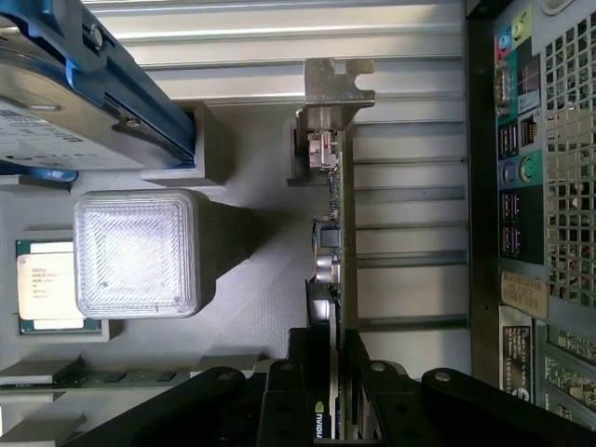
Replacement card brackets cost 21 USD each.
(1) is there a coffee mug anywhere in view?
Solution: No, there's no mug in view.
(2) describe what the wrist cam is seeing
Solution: A black gripper is at a circuit card with a metal bracket, with a blue-framed drive, a clear-topped square block and a processor chip on the left and a computer's rear ports on the right.
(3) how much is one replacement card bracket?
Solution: 21 USD
(4) distance from camera to the spot at pixel (454, 396), in centimeters? Roughly is fine. Answer in a sentence.
Solution: The spot at pixel (454, 396) sits about 10 cm away.
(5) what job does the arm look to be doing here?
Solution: Handling a computer expansion card
